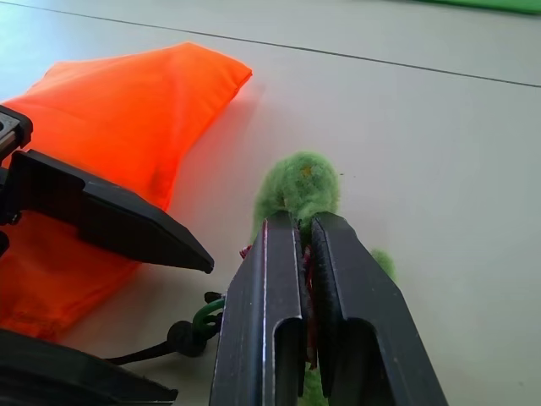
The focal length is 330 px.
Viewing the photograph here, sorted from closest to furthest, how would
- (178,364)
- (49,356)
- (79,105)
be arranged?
(49,356), (178,364), (79,105)

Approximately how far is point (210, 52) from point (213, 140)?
0.060m

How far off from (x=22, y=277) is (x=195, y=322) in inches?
2.70

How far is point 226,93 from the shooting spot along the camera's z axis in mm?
193

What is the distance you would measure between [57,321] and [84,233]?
0.033 m

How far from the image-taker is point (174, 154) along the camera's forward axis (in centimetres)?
16.2

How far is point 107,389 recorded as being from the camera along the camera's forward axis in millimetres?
81

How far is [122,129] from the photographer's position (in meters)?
0.159

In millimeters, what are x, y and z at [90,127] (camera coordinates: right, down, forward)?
(-83, -36, 155)

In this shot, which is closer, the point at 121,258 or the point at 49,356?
the point at 49,356

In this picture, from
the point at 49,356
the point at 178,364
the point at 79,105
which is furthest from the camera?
the point at 79,105

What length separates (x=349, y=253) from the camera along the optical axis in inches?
2.75

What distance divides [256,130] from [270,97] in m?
0.033

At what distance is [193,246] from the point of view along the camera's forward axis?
0.402ft

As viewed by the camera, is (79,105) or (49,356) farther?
(79,105)

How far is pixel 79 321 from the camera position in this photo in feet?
0.409

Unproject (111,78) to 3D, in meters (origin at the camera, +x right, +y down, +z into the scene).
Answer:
(-0.084, -0.067, 0.177)

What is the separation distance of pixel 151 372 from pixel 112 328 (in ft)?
0.074

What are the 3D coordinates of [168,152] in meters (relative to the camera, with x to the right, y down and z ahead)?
(-0.048, -0.024, 0.161)

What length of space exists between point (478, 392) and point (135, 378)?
3.89 inches

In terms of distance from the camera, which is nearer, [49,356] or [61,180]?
[49,356]

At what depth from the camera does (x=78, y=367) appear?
0.260 feet

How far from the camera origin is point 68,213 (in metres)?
0.128
